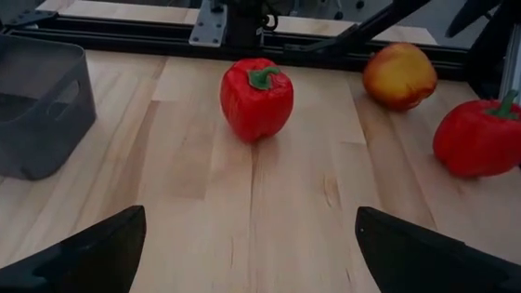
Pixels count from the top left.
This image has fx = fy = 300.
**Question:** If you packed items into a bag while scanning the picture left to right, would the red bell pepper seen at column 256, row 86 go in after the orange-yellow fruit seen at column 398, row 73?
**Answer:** No

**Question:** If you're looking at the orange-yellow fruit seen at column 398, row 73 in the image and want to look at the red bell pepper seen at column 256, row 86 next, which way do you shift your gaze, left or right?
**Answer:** Left

